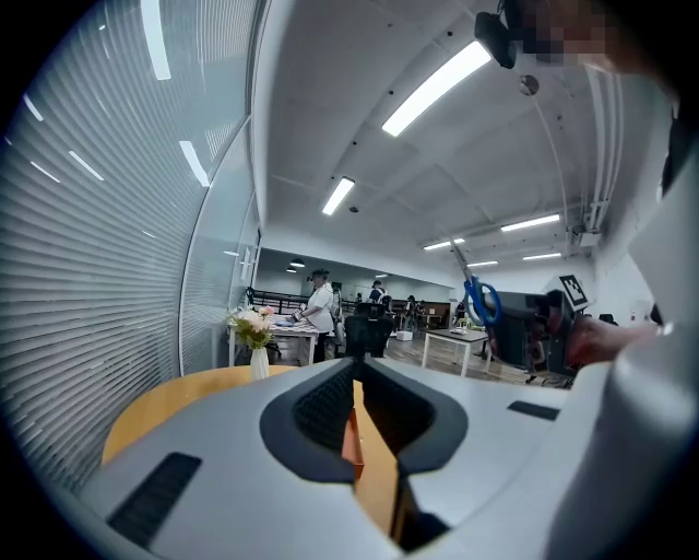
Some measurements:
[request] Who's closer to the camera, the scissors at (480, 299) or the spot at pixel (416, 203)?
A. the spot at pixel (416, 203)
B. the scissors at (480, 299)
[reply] B.
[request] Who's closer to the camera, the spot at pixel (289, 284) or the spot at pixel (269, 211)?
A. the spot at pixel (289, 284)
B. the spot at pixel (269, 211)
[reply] B.
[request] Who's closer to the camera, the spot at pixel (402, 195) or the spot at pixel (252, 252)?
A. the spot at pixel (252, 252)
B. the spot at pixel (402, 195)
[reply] A.
